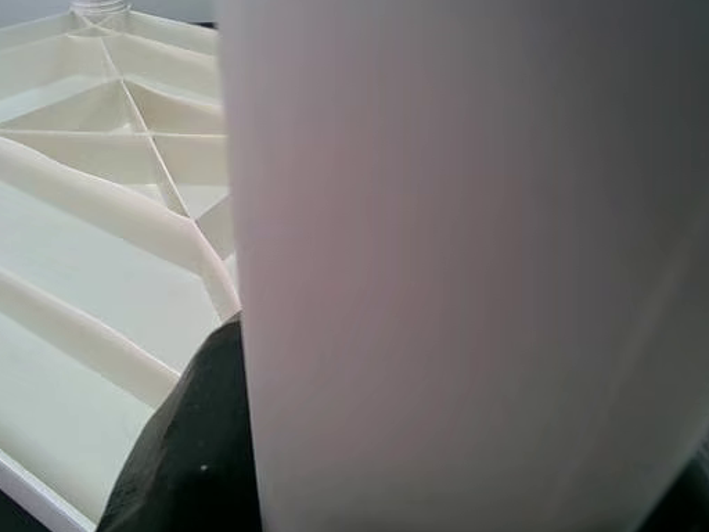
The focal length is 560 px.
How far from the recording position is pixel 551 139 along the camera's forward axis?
47 mm

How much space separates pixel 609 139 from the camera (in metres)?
0.05

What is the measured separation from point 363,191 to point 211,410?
0.097ft

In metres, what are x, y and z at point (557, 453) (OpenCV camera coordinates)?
(0.022, 0.021, 0.063)

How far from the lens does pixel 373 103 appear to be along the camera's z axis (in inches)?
2.01

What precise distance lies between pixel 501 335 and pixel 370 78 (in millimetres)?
28

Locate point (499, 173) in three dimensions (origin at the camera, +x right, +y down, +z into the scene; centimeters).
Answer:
(1.3, -0.8, 5.0)

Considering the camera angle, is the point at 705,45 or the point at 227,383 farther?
the point at 227,383

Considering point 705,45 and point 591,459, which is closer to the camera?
point 705,45

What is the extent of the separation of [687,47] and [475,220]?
21mm

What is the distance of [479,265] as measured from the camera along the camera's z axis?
0.178 ft

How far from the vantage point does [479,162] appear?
50 millimetres

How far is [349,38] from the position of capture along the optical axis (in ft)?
0.16

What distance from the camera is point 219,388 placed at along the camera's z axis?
2.54 inches

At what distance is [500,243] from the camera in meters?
0.05

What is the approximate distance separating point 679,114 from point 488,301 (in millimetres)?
23

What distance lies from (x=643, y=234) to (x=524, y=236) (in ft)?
0.03

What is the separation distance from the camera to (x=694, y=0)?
0.04 metres

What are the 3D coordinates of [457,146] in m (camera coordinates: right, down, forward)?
(0.009, -0.011, 0.050)

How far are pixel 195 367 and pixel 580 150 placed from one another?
5.0cm
